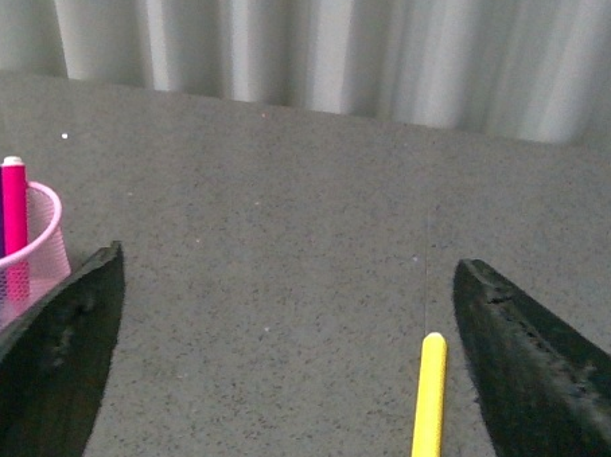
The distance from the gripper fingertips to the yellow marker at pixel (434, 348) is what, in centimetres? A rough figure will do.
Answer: 30 centimetres
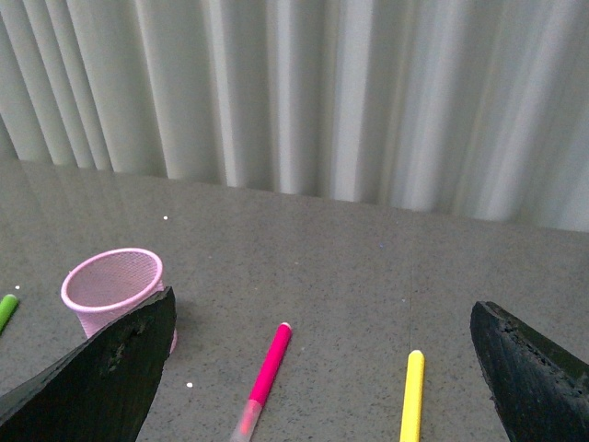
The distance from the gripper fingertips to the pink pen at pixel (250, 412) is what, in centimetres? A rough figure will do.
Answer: 27 centimetres
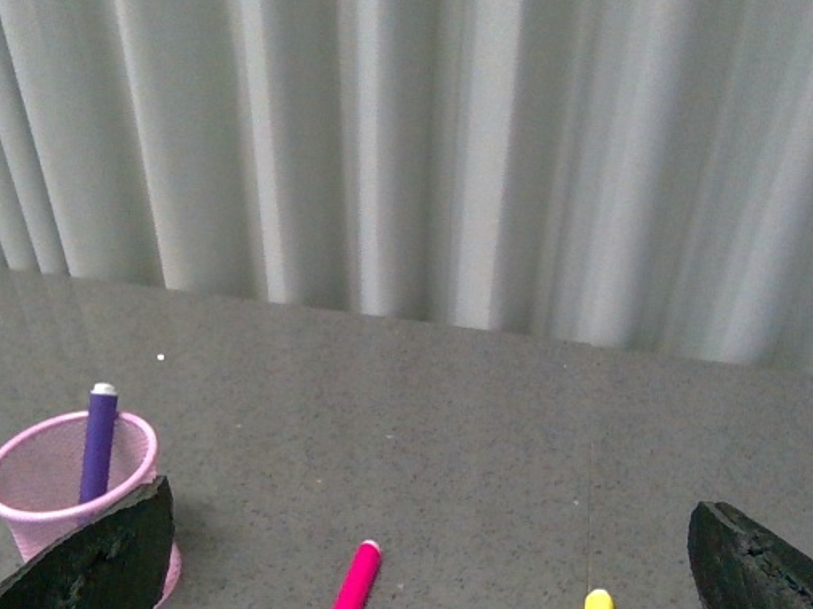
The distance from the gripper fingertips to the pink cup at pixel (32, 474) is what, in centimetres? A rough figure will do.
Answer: 34 centimetres
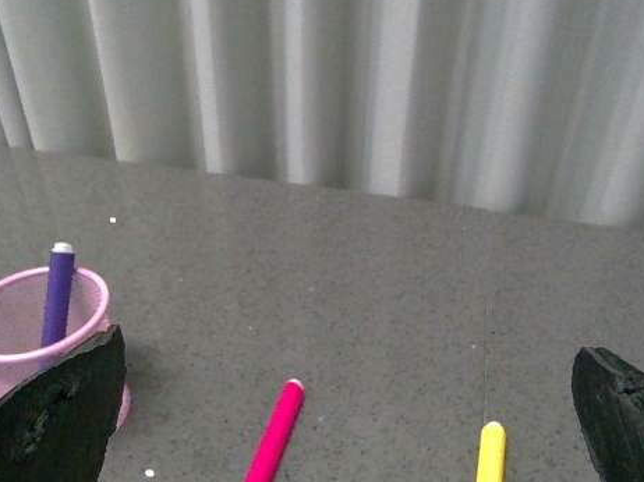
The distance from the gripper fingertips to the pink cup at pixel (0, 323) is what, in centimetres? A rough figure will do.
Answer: 34 centimetres
